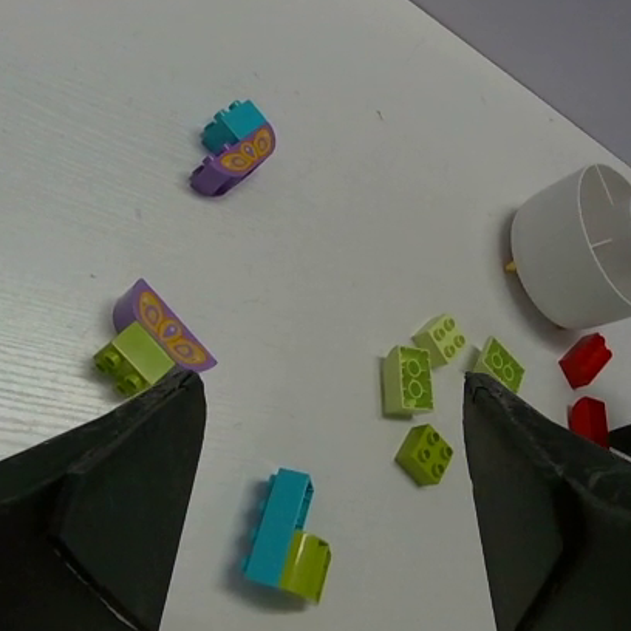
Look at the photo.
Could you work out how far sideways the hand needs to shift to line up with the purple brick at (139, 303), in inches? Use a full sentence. The arm's lateral step to align the jaws with the purple brick at (139, 303) is 4.4 inches left.
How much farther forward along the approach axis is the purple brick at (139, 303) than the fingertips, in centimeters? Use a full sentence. Along where the gripper points, the separation between its tips and the purple brick at (139, 303) is 13.0 centimeters.
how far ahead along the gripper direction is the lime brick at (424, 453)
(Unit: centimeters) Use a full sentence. Looking down the gripper's axis, the fingertips are behind the lime brick at (424, 453) by 11.9 centimeters.
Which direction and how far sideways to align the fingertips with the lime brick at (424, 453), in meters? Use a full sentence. Measured left/right from the fingertips, the lime brick at (424, 453) sits 0.056 meters right.
